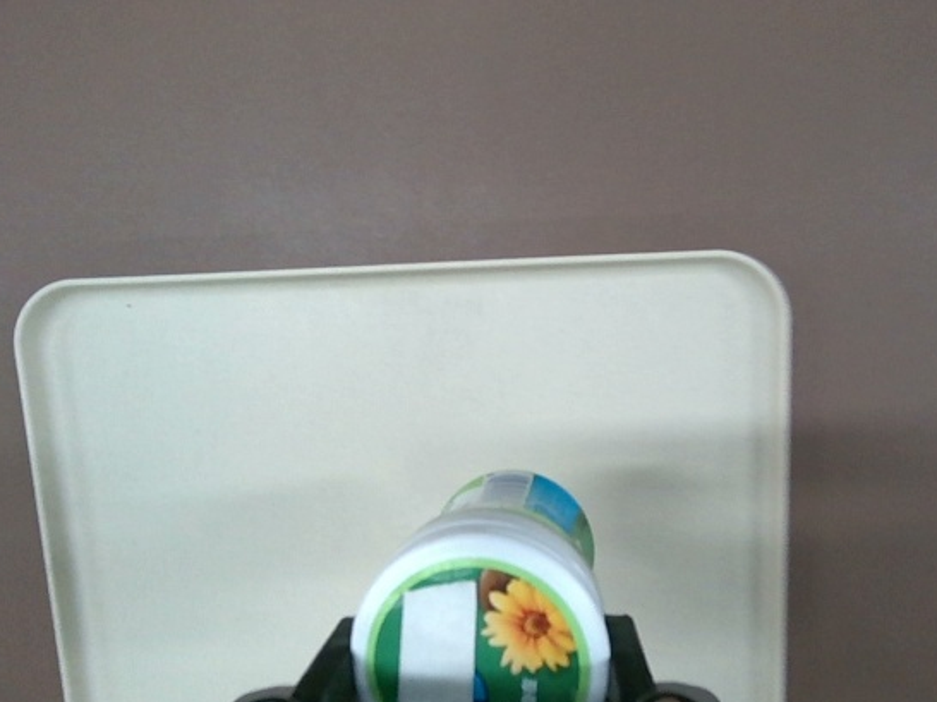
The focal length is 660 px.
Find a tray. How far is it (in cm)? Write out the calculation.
Pixel: (249, 433)
Opposite edges: (38, 502), (786, 488)
Size in pixels = √((786 - 38)² + (502 - 488)²) = 748 px
True size ≈ 38.4 cm
Distance = focal length · true size / size in pixels = 660 · 38.4 / 748 = 33.9 cm
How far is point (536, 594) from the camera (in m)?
0.132
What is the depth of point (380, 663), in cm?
13.4
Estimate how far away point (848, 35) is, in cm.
30.5
